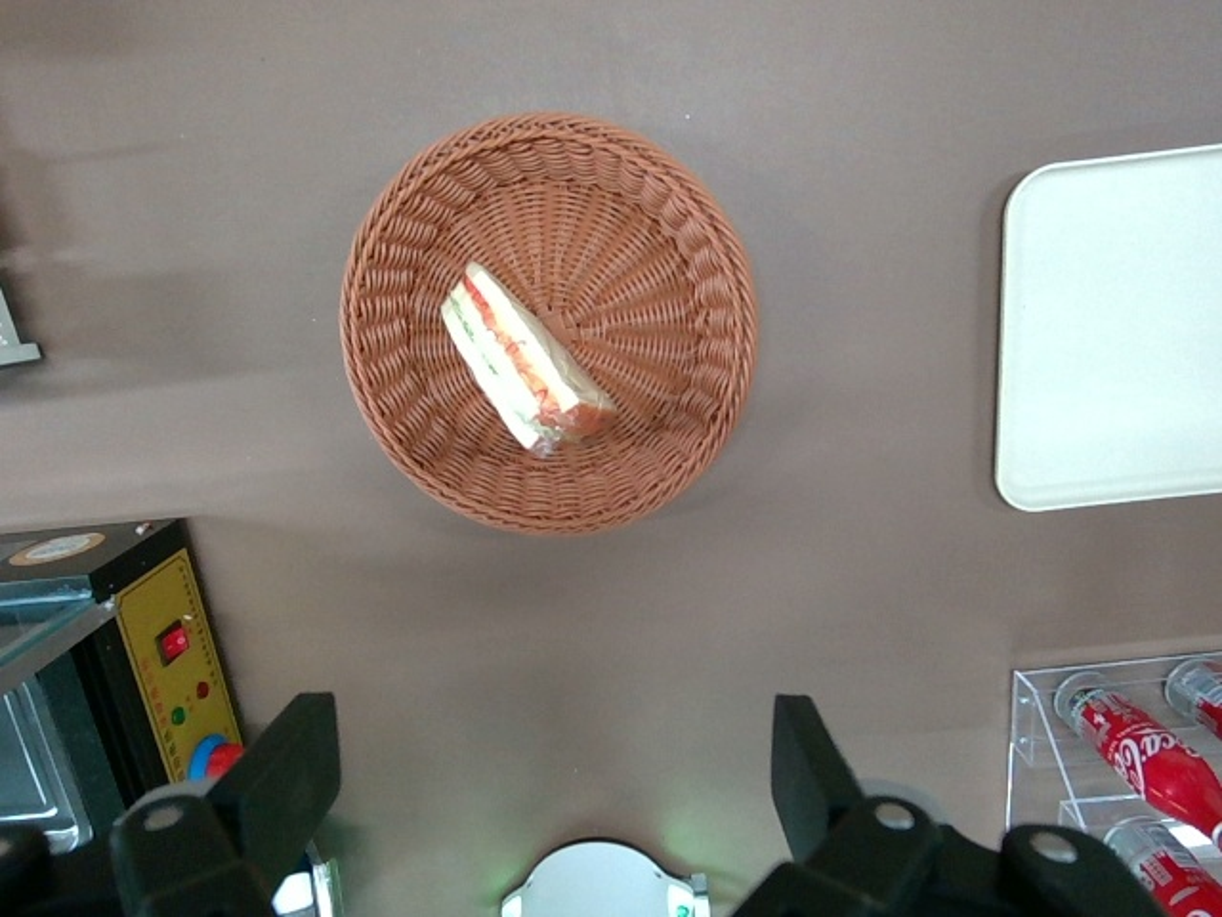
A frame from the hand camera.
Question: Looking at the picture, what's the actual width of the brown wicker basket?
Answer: Approx. 287 mm

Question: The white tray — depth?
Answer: Approx. 578 mm

